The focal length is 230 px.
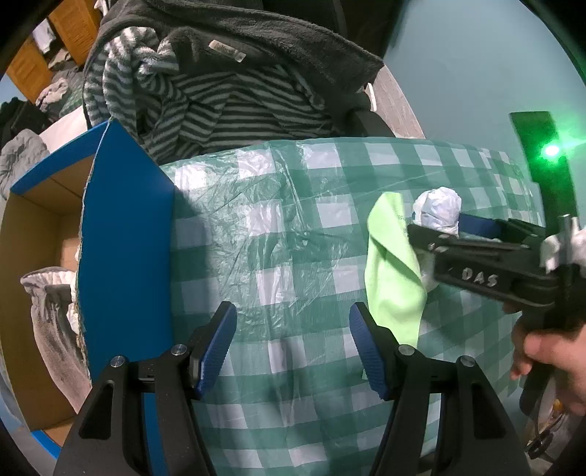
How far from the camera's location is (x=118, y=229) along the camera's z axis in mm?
106

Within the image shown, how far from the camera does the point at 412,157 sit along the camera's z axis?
21.9cm

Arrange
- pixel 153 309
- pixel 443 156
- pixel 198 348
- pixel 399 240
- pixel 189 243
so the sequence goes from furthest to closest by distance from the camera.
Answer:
pixel 443 156, pixel 189 243, pixel 399 240, pixel 153 309, pixel 198 348

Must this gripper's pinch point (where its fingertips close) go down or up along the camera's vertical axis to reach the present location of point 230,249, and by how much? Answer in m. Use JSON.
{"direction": "up", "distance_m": 0.032}

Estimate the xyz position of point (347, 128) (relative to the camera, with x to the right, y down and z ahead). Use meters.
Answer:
(0.105, -0.222, 0.370)

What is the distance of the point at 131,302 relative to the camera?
11.5 cm

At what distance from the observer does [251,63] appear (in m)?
0.252

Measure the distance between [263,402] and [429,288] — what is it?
0.175 metres

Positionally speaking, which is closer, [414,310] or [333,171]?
[414,310]

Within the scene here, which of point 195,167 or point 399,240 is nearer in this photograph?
point 399,240

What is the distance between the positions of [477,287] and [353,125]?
0.343 m

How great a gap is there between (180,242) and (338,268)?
0.145m

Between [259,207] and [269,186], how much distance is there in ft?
0.077

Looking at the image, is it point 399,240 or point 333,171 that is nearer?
point 399,240

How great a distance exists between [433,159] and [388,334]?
0.778 ft

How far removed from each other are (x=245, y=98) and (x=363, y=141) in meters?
0.245

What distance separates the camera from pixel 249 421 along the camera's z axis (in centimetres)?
15.7

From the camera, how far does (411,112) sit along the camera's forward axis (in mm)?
605

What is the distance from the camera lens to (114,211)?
101 mm

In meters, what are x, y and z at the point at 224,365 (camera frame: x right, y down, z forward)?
(-0.059, 0.104, 0.170)

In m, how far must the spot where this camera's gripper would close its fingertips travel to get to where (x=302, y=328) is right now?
0.059

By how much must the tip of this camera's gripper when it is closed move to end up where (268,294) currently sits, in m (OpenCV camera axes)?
(-0.019, 0.005, 0.053)

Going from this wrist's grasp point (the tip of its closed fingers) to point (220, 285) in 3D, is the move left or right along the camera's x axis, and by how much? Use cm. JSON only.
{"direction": "left", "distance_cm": 6.1}

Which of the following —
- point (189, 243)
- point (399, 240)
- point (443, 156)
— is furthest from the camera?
point (443, 156)

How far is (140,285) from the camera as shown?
5.09 inches

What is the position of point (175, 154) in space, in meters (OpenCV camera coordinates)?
(-0.227, -0.181, 0.372)

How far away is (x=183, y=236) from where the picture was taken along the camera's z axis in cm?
19.2
